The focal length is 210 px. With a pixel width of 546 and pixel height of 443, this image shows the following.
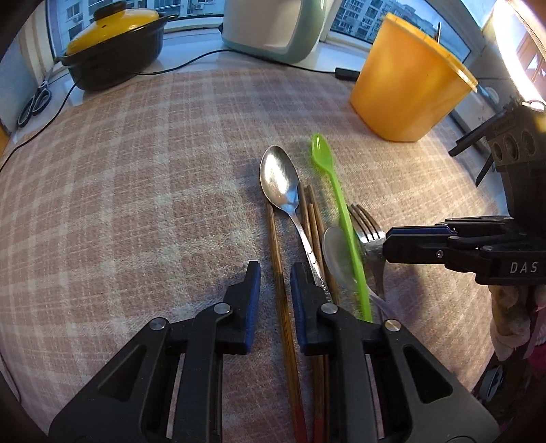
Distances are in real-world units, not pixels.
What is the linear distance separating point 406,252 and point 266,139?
0.144 metres

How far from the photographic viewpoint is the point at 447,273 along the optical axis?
16.2 centimetres

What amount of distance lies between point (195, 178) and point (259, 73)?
18.1 cm

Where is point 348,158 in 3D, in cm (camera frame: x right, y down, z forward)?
(7.3, -5.5, 19.0)

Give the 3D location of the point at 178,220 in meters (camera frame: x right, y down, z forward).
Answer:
(-0.063, 0.003, 0.131)

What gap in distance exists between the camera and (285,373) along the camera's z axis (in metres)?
0.103

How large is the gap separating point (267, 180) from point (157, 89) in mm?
178

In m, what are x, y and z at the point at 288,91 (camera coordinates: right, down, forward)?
(0.018, -0.148, 0.219)

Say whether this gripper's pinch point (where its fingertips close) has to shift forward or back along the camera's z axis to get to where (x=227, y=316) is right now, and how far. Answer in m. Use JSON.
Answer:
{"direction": "back", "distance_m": 0.057}

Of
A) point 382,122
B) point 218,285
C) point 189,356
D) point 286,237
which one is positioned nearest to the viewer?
point 189,356

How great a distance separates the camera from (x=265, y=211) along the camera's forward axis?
0.148m

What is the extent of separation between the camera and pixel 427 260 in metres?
0.103

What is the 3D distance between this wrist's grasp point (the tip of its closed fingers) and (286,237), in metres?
0.025

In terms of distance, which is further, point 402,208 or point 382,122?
point 382,122

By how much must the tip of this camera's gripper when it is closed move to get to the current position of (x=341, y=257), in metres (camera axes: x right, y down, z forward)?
(0.048, -0.006, 0.008)

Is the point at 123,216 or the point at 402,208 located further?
the point at 402,208

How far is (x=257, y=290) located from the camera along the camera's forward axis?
0.317 ft

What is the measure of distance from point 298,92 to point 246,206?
0.171 m

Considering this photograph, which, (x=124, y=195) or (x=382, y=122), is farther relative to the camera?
(x=382, y=122)

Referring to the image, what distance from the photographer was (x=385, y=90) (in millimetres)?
176

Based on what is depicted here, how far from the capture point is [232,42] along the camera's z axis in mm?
238

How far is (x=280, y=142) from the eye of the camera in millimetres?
178

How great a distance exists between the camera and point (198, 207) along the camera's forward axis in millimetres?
138

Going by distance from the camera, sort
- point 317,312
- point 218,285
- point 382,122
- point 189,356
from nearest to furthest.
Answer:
1. point 189,356
2. point 317,312
3. point 218,285
4. point 382,122

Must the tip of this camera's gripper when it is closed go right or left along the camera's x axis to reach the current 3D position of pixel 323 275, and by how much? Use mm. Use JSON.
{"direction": "right", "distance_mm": 33}

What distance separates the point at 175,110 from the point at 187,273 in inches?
6.06

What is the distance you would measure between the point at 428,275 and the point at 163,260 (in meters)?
0.224
